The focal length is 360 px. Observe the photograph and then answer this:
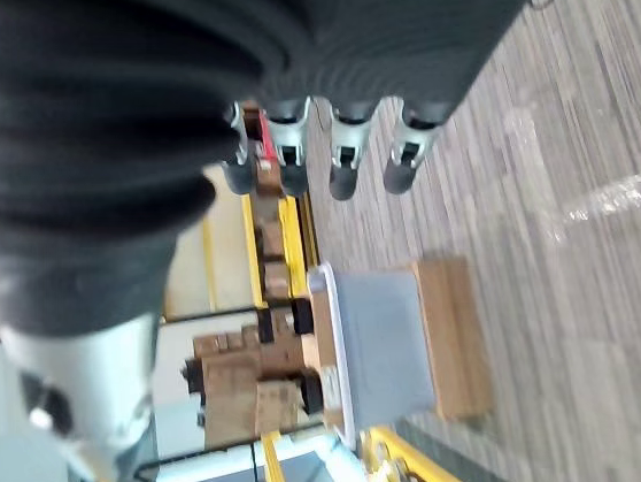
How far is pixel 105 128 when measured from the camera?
0.167 feet

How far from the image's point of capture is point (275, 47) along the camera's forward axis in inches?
2.68

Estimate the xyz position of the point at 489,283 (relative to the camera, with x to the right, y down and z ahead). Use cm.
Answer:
(48.8, 12.5, 108.9)

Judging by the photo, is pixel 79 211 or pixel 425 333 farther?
pixel 425 333

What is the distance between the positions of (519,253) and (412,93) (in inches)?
39.98

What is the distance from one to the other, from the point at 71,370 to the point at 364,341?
3.363 ft

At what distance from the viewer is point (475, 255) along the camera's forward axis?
114.4 cm

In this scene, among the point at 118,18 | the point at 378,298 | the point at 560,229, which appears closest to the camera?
the point at 118,18

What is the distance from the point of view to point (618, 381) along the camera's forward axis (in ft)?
2.501

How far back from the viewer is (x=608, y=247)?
30.26 inches

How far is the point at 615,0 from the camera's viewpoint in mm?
719

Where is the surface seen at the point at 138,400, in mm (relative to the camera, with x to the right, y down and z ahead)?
(-42, 36, 80)

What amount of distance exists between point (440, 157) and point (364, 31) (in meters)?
1.290

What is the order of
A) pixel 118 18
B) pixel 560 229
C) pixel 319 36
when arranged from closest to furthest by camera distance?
pixel 118 18
pixel 319 36
pixel 560 229

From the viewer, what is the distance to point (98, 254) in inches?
2.27

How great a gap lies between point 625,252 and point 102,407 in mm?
918

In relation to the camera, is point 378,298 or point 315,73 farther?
point 378,298

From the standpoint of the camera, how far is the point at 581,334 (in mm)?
834

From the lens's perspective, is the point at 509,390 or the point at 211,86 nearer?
the point at 211,86

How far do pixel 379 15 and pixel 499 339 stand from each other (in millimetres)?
1164

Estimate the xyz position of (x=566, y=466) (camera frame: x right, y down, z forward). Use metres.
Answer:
(0.577, 0.530, 0.882)

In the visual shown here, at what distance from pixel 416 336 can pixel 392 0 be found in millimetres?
1117

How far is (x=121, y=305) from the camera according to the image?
6.6 cm
